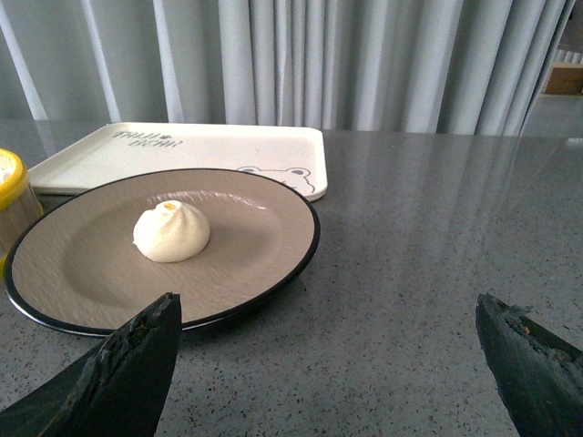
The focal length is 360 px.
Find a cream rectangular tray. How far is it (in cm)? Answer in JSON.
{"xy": [120, 150], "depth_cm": 58.0}
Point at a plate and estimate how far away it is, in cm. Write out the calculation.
Pixel: (79, 278)
Endpoints: (6, 264), (318, 238)
Apparent size = √((318 - 6)² + (264 - 238)²) = 313 px
Real size ≈ 21.2 cm
Distance from the camera = focal length · real size / apparent size = 360 · 21.2 / 313 = 24.4 cm
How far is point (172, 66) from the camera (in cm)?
64.3
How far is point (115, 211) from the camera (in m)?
0.33
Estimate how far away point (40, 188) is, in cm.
43.6
